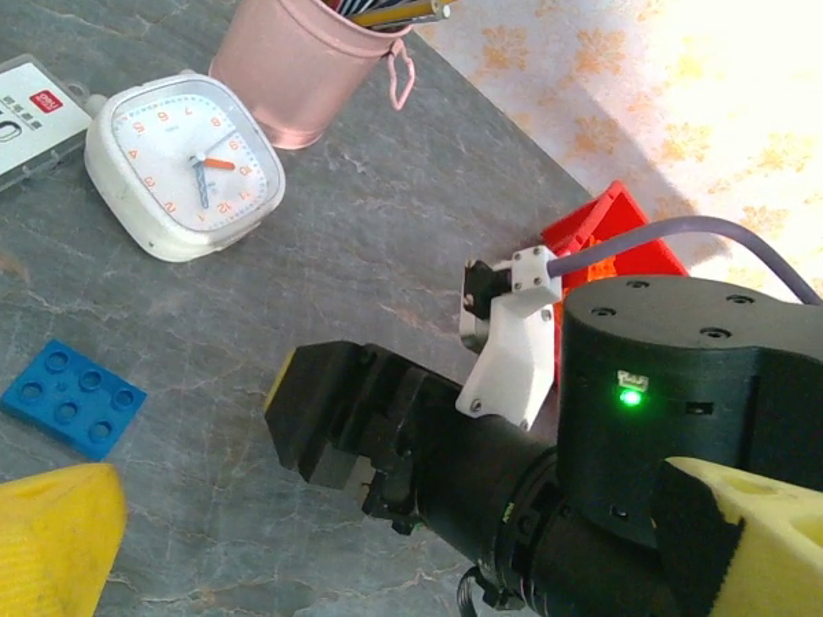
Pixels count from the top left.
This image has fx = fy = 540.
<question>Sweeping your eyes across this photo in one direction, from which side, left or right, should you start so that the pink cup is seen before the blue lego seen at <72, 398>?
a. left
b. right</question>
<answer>b</answer>
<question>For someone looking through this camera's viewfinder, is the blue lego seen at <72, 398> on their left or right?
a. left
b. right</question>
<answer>a</answer>
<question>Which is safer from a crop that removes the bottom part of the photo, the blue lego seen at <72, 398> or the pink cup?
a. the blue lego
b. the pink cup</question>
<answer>b</answer>
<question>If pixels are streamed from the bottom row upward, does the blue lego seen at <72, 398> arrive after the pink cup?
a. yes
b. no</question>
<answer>b</answer>
